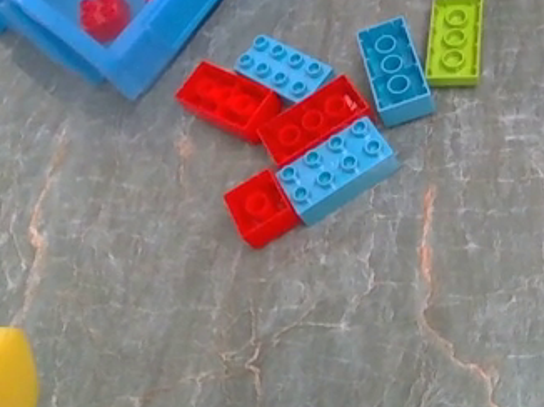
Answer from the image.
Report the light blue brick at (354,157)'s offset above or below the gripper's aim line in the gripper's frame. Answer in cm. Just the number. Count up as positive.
-10.9
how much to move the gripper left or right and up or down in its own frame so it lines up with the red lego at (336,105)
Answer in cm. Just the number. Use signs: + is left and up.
1.3, -9.5
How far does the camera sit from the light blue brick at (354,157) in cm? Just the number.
36.7
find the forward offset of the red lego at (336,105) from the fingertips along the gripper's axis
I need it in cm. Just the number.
29.0
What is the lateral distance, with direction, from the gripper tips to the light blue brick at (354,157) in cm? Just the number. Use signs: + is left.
0.2
